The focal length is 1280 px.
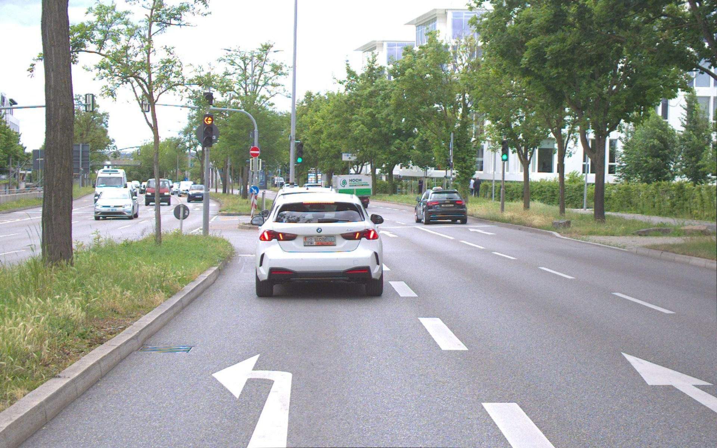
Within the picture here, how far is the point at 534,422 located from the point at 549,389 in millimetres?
1609

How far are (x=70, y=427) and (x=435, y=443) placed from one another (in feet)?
7.69

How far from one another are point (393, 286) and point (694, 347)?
812 cm

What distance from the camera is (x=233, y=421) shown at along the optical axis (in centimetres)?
842

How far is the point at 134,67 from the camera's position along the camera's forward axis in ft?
85.5

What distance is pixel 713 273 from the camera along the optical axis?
22842 millimetres

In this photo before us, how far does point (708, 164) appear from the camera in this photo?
234 feet

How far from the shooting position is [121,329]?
12948 millimetres

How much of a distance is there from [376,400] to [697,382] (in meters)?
2.65

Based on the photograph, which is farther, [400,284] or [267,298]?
[400,284]

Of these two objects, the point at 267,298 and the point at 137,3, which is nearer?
the point at 267,298

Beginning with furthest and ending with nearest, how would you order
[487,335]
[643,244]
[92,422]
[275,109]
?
[275,109] → [643,244] → [487,335] → [92,422]

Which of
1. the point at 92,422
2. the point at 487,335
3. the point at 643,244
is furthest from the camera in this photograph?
the point at 643,244

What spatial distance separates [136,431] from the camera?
815cm

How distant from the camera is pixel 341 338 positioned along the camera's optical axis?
43.5 feet

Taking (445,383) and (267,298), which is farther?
(267,298)

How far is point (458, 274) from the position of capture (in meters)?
22.8

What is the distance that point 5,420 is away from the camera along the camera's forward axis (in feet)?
25.2

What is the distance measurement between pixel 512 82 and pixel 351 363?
40008 millimetres

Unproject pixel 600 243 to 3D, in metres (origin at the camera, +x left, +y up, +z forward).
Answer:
(-6.45, -0.64, 33.73)

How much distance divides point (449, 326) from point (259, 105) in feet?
210

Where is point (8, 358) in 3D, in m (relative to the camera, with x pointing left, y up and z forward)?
(2.51, -1.00, 9.22)

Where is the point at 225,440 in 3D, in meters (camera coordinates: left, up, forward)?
(0.79, -1.34, 7.79)
